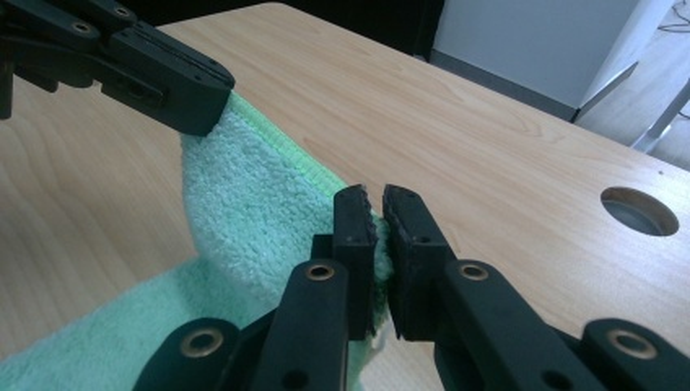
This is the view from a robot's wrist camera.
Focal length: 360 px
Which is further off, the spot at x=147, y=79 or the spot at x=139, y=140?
The spot at x=139, y=140

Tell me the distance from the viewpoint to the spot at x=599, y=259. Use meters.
0.226 metres

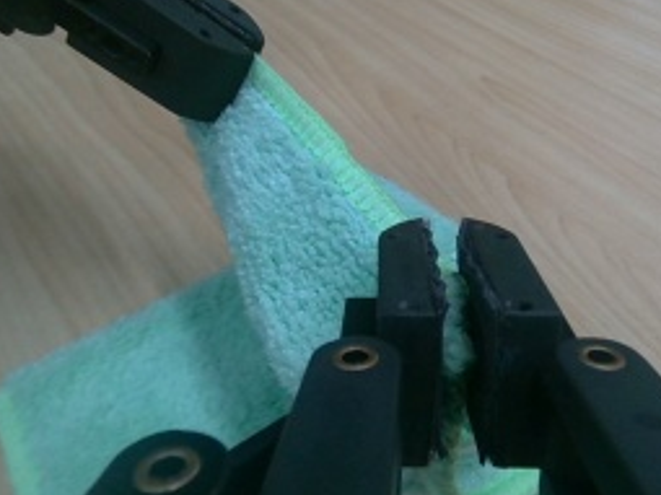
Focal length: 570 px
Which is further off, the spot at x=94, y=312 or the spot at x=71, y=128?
The spot at x=71, y=128

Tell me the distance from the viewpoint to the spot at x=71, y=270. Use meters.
0.221 metres

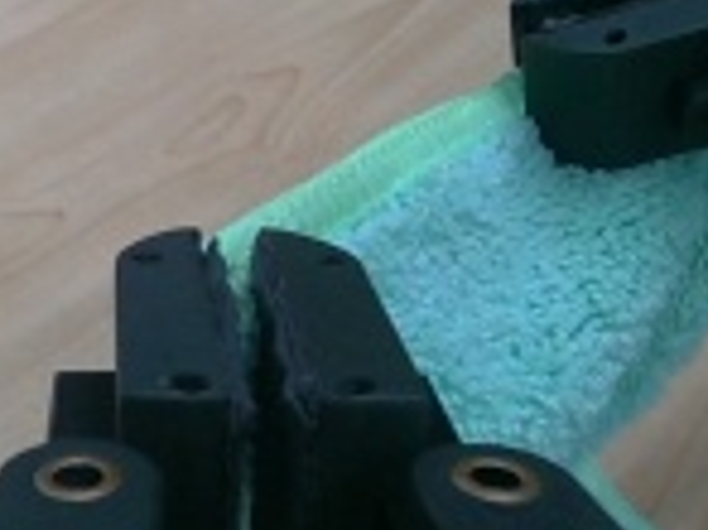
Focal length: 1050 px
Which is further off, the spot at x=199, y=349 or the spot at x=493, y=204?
The spot at x=493, y=204

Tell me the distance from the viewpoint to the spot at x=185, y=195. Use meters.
0.275 metres

